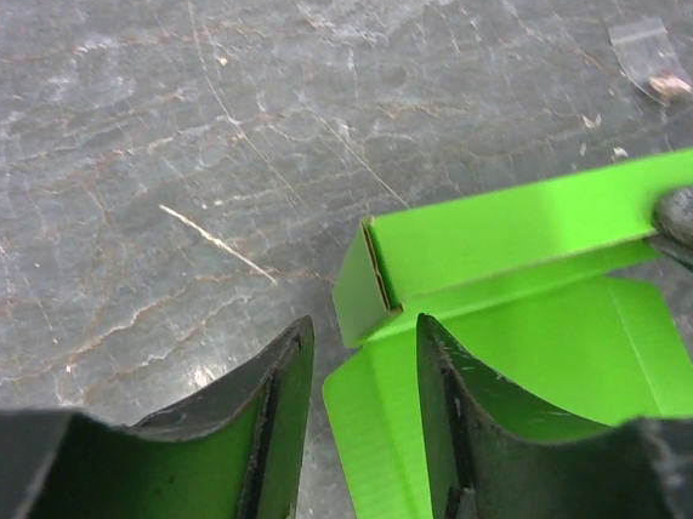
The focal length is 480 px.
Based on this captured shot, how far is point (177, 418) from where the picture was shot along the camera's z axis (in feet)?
0.248

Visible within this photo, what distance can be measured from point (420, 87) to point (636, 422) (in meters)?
0.258

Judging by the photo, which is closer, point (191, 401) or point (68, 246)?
point (191, 401)

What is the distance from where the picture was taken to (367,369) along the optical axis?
18.5cm

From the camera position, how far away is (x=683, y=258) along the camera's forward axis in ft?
0.413

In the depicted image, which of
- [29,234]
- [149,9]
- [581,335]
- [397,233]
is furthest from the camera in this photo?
[149,9]

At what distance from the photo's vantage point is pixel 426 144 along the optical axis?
0.260m

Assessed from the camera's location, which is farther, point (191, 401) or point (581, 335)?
point (581, 335)

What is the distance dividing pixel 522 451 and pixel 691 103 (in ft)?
1.065

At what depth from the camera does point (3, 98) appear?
24.6 cm

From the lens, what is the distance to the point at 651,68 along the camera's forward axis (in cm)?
28.2

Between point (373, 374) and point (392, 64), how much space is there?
17.6 centimetres

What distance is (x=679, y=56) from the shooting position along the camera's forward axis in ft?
0.937

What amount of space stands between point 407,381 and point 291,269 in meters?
0.088

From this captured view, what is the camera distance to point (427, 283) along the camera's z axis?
0.376ft

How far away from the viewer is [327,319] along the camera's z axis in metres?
0.237

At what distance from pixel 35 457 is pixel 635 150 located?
1.032 ft

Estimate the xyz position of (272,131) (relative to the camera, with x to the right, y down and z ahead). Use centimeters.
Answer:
(-3.9, -6.7, 25.4)

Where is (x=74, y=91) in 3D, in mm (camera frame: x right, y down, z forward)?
(-138, -86, 249)

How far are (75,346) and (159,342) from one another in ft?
0.123

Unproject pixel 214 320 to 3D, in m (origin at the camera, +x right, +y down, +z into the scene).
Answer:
(-0.064, 0.030, 0.233)

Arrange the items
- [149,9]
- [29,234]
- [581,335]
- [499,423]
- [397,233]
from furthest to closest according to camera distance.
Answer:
[149,9] > [29,234] > [581,335] > [397,233] > [499,423]

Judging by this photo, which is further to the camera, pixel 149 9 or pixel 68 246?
pixel 149 9
